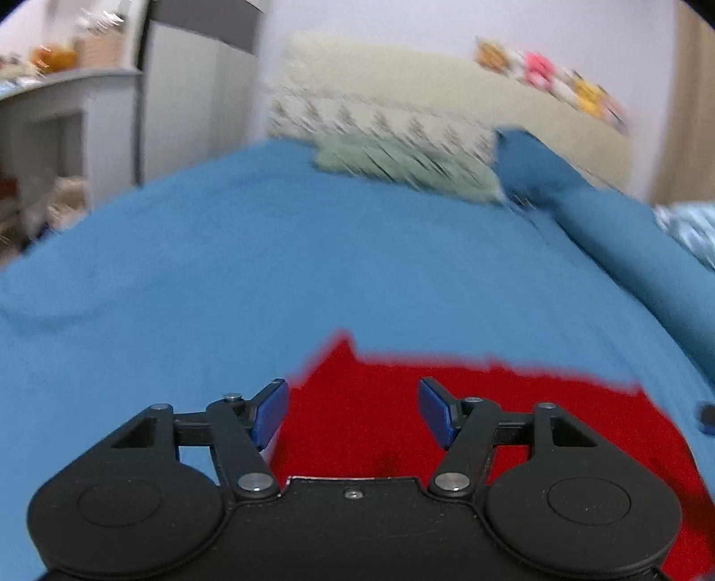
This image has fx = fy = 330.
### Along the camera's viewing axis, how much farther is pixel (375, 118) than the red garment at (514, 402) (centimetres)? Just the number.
109.3

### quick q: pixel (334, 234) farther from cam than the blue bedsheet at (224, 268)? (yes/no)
yes

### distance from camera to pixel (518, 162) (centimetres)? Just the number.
125.0

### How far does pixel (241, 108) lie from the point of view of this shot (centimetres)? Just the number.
142.3

